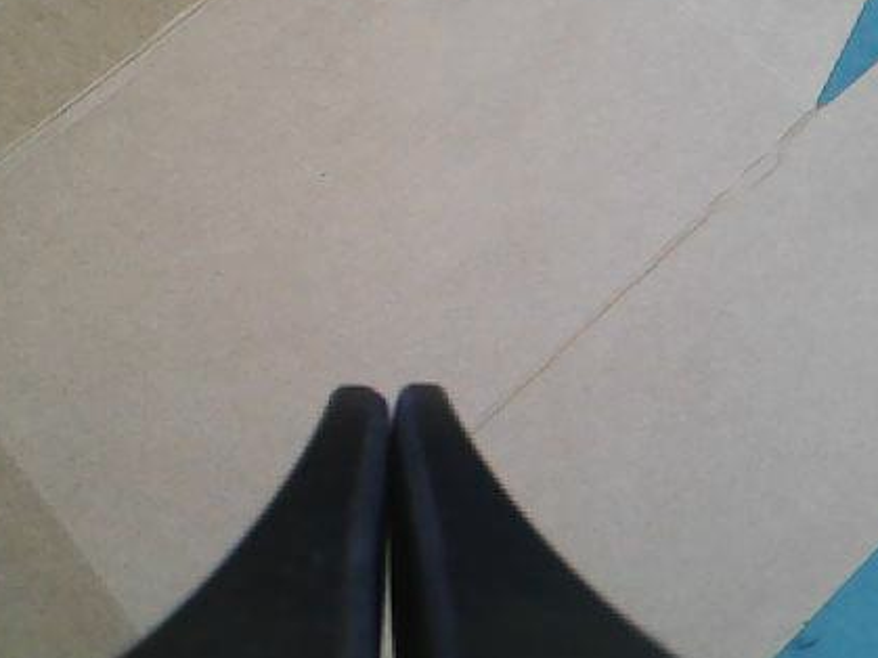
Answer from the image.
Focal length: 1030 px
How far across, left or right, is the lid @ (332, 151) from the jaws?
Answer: Left 1.7 cm.
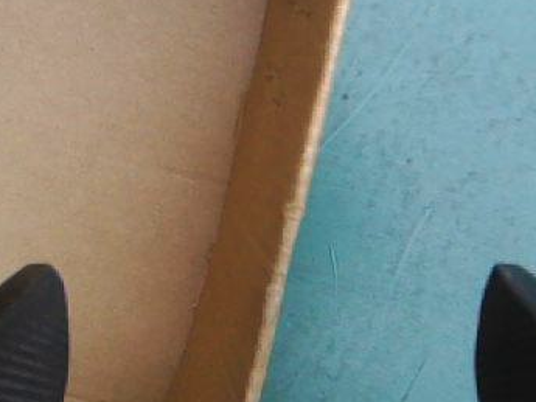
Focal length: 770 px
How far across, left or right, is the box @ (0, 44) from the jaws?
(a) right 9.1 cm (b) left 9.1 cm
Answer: b
